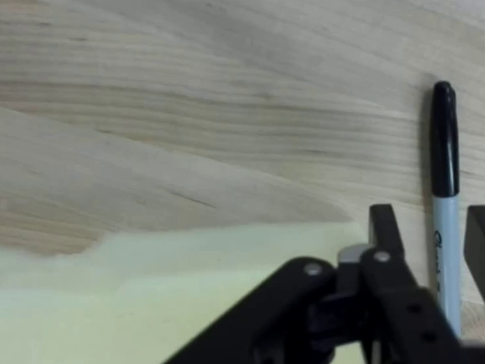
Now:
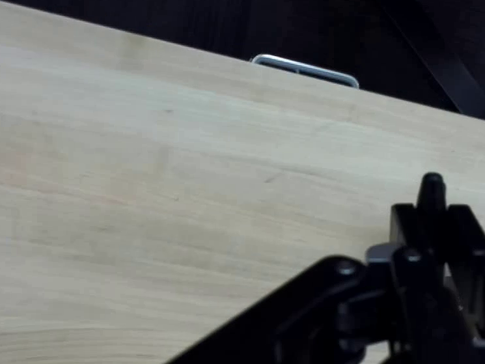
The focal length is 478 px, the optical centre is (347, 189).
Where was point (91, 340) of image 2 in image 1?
[391, 138]
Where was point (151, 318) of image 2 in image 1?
[478, 116]
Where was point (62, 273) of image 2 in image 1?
[371, 19]
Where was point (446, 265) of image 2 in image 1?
on the gripper
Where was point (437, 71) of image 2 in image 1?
out of view
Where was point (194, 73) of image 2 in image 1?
out of view
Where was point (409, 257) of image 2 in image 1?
on the gripper
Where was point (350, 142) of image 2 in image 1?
out of view
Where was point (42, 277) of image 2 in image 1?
[343, 20]
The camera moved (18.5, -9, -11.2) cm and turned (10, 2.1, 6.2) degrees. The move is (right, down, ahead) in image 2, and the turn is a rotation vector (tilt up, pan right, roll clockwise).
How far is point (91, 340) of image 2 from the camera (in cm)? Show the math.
In image 1: (391, 138)
Lens distortion: small
Corrected for the turn = (391, 138) rotated by (-10, -2.1, -6.2) degrees = (372, 218)
Shift in x = 372 - 91 = 281 px
Pixels from centre = 372 - 347 = 25 px
Depth = (focal length * move right - pixels from centre * move ahead) / shift = (478 * 18.5 - 25 * (-11.2)) / 281 = (8843 - (-280)) / 281 = 9123 / 281 = 32.5 cm
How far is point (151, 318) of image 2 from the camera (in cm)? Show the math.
In image 1: (478, 116)
Lens distortion: small
Corrected for the turn = (478, 116) rotated by (-10, -2.1, -6.2) degrees = (454, 188)
Shift in x = 454 - 151 = 303 px
Pixels from centre = 454 - 347 = 107 px
Depth = (focal length * move right - pixels from centre * move ahead) / shift = (478 * 18.5 - 107 * (-11.2)) / 303 = (8843 - (-1198.4)) / 303 = 10041.4 / 303 = 33.1 cm
